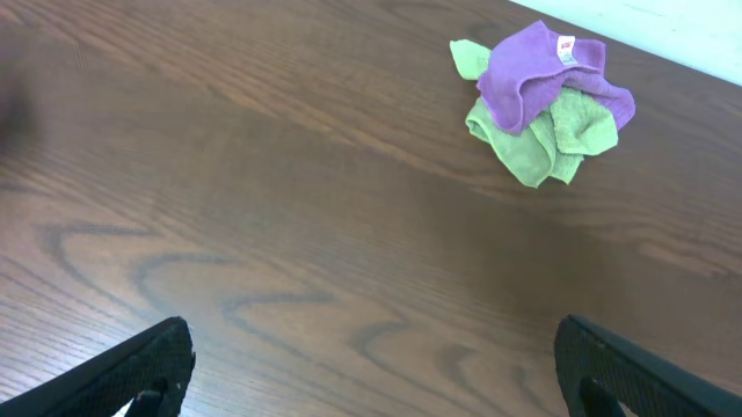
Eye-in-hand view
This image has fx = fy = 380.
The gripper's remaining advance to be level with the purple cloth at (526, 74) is 38.5 centimetres.
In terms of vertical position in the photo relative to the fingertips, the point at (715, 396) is further down.
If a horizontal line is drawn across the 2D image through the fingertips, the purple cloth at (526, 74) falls above it.
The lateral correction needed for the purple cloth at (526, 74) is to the right.
